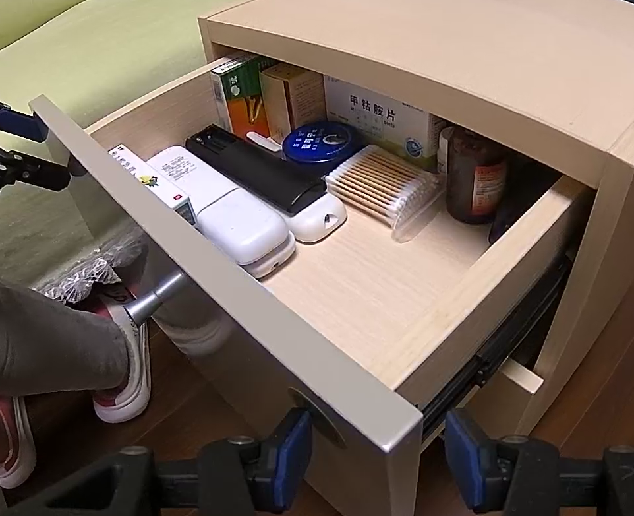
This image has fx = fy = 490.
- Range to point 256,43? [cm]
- 38 centimetres
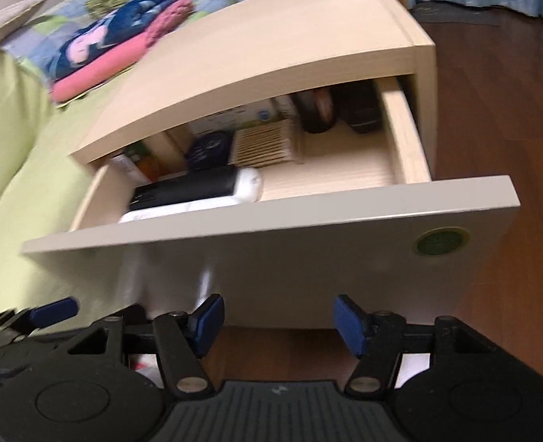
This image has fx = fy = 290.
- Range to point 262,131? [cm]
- 33 centimetres
